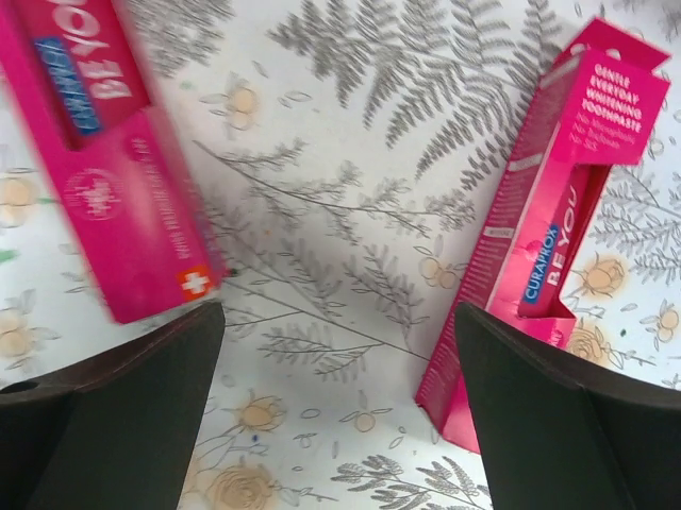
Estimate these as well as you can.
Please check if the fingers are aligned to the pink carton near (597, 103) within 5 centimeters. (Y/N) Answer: N.
